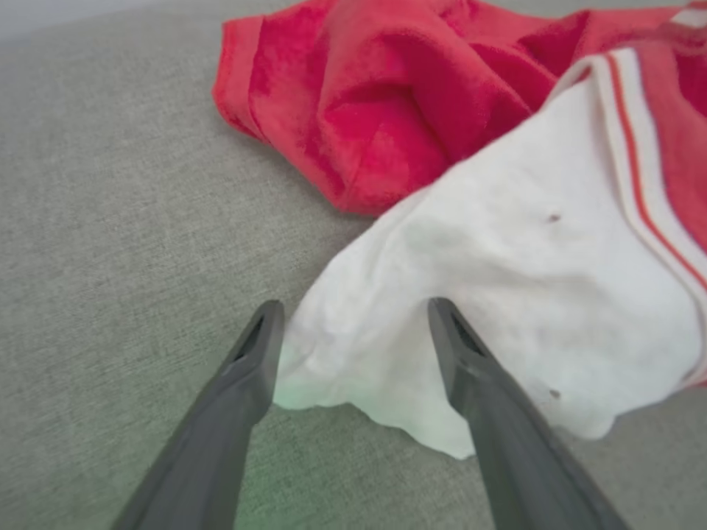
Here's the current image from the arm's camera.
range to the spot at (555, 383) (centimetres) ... 9.4
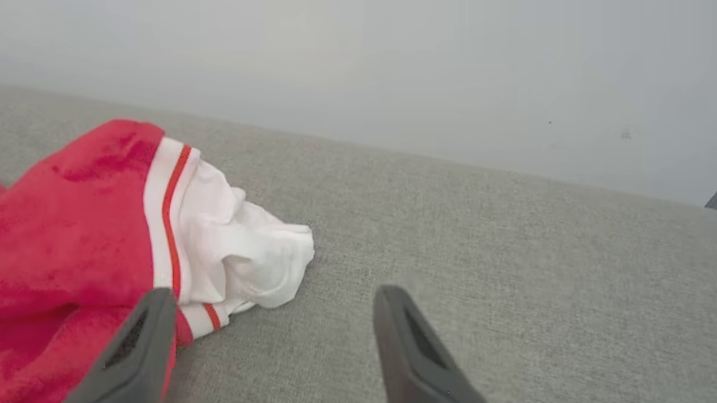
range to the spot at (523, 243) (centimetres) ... 30.4
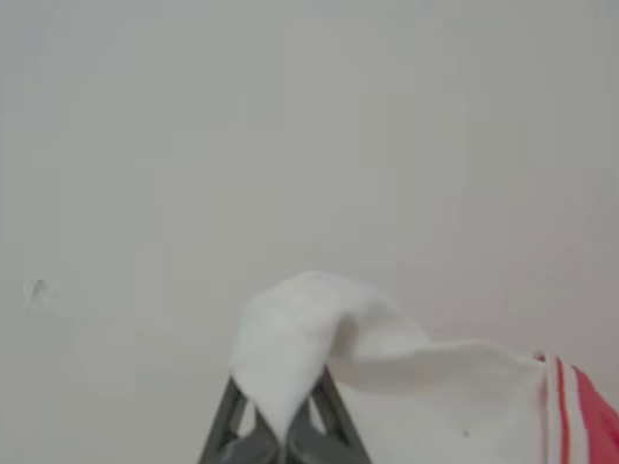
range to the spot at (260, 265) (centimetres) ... 31.1
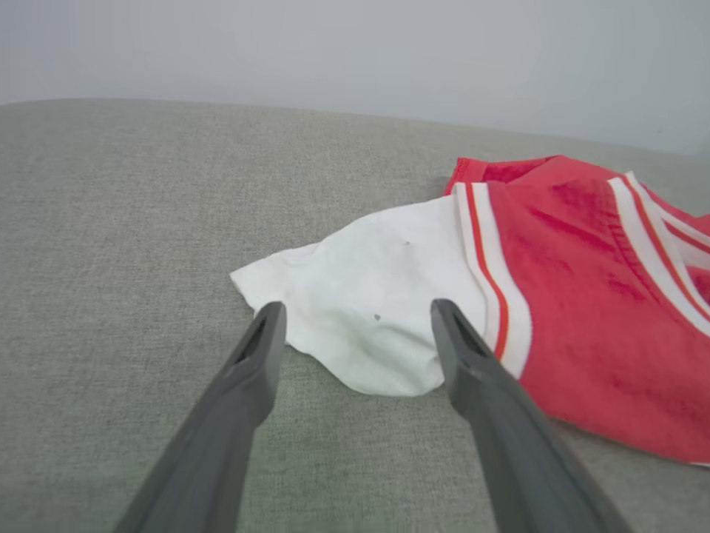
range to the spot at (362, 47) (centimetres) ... 42.3
